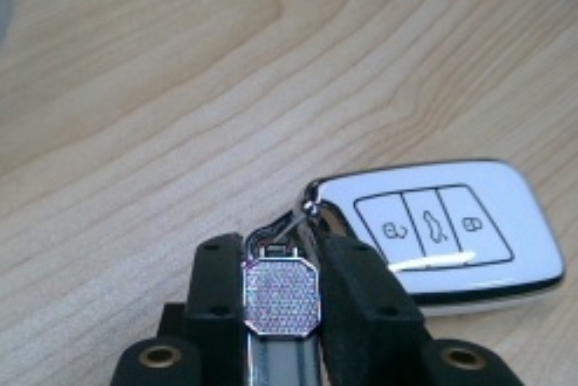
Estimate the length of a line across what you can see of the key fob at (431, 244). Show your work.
Physical span ≈ 3.9 cm
Edge pixels: (423, 164), (438, 313)
Span in pixels = √((438 − 423)² + (313 − 164)²) = 150 px
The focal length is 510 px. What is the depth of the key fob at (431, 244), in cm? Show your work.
Distance = focal length × physical span ÷ span in pixels = 510 × 3.9 ÷ 150 = 13.3 cm
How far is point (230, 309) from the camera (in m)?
0.08
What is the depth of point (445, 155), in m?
0.16
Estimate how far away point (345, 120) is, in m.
0.17
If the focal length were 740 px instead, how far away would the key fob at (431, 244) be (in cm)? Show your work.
Distance = focal length × physical span ÷ span in pixels = 740 × 3.9 ÷ 150 = 19.2 cm
